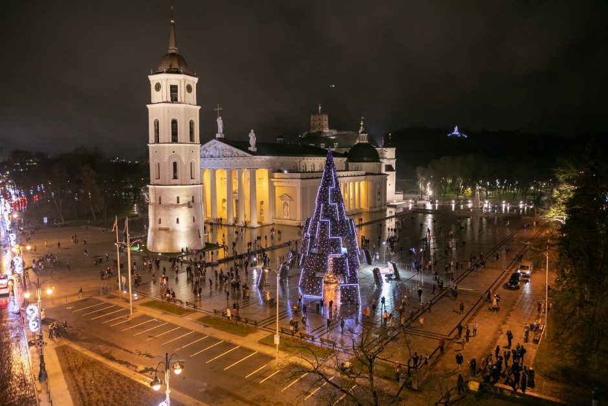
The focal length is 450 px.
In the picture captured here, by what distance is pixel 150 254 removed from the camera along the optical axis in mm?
43750

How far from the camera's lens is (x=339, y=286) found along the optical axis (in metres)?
28.9

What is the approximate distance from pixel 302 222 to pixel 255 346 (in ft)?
128

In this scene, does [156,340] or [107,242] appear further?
[107,242]

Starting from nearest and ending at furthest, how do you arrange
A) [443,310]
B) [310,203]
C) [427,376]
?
[427,376]
[443,310]
[310,203]

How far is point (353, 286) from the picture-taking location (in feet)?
94.1

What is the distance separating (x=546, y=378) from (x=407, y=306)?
34.2ft

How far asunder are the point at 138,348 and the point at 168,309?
19.9 ft

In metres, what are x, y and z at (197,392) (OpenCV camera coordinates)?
(-4.23, 7.50, 18.06)

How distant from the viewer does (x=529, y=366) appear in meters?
20.2

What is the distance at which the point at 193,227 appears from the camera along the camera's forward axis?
4447 centimetres

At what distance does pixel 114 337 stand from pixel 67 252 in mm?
27318

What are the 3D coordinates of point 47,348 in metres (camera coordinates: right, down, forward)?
(-12.79, 7.22, 22.67)

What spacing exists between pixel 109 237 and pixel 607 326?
51291mm

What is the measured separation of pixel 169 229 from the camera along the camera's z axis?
43250 millimetres

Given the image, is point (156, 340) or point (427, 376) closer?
point (427, 376)

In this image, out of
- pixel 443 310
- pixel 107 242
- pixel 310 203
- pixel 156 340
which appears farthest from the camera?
pixel 310 203

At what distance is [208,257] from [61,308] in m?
15.4

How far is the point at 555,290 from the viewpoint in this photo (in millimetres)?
25391

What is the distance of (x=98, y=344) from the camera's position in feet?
75.6

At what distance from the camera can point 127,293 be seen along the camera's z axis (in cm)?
3225

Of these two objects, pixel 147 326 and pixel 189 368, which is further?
pixel 147 326

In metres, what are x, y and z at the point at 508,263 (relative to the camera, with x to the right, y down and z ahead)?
(18.09, 5.37, 40.19)
